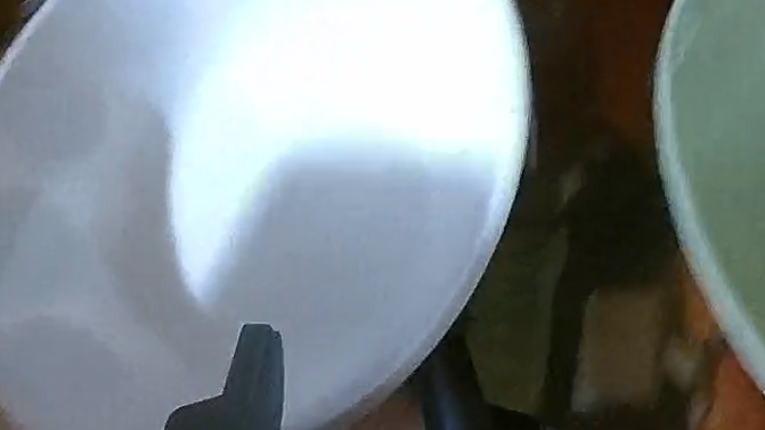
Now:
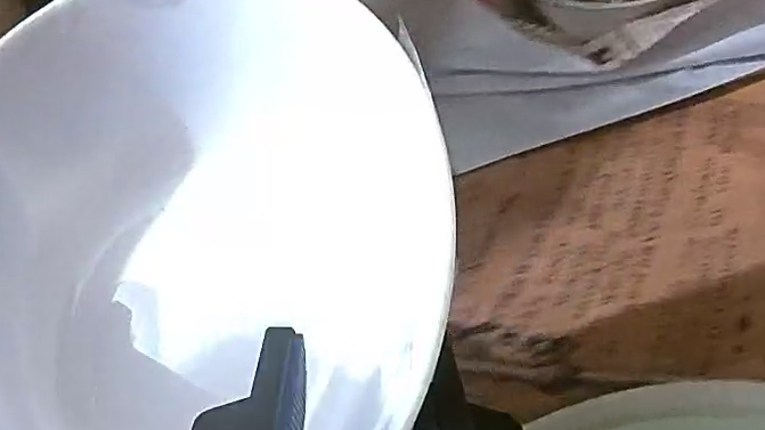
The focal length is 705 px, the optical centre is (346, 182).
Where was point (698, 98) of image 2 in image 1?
hidden
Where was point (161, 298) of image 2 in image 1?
out of view
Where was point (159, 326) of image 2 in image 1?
out of view
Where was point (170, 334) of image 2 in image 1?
out of view
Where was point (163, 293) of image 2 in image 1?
out of view
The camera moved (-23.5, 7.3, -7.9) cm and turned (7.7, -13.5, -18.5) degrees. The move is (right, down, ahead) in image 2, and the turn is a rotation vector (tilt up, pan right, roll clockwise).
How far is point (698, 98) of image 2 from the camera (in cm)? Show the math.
Same point in image 1: hidden, so can't triangulate
Depth: about 30.2 cm
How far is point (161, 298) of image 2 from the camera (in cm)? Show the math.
Same point in image 1: out of view, so can't triangulate
Depth: about 16.5 cm
